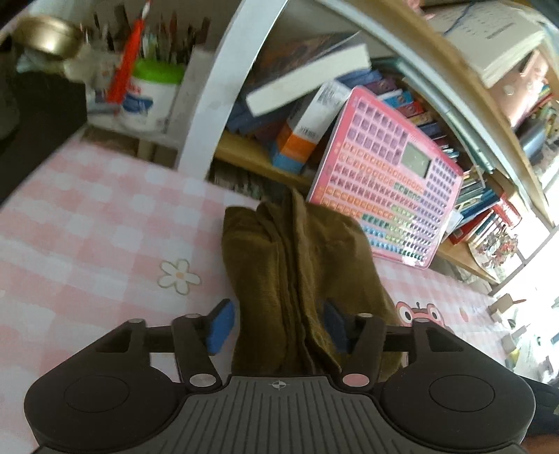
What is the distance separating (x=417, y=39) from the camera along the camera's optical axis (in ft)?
0.807

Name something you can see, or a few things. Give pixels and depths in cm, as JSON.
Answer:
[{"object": "brown ribbed garment", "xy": [297, 265], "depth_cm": 20.8}, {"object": "green-lidded jar", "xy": [150, 94], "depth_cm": 28.7}, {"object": "white post", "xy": [224, 90], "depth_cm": 25.0}, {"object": "pink checked tablecloth", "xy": [87, 227], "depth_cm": 19.7}, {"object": "bookshelf", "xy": [245, 157], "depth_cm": 33.7}, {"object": "pink keyboard toy", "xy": [388, 185], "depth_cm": 35.9}]

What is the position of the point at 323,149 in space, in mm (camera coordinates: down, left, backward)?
(-126, -59, -341)

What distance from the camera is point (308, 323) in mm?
175

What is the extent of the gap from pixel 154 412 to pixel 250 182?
1.163 ft

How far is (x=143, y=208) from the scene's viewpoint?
0.808 ft

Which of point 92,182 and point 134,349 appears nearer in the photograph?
point 134,349

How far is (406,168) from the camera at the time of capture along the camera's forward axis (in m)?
0.359

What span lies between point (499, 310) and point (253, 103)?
0.782 metres

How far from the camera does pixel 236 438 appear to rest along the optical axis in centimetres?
4.1

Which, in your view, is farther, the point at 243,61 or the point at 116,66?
the point at 116,66

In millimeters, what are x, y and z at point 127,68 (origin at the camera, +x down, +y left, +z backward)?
(-215, 190, -230)

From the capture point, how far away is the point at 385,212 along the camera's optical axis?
374 mm

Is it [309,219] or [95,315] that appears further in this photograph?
[309,219]

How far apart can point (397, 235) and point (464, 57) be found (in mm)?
307

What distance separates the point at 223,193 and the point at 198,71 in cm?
17.5

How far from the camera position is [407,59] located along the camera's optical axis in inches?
12.70

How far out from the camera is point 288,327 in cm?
16.8
